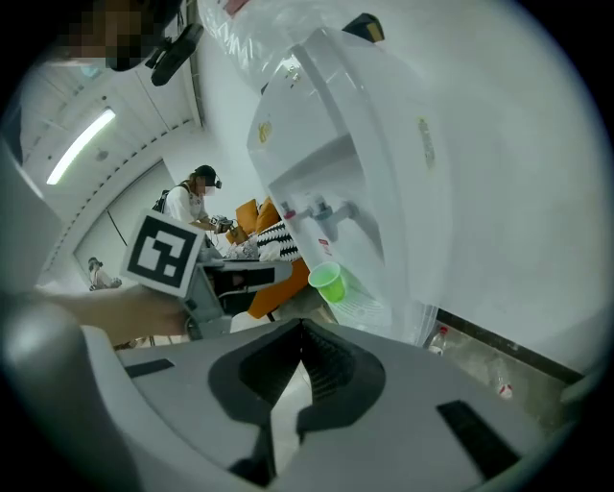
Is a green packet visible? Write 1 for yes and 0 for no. 0
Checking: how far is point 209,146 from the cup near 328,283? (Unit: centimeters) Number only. 322.9
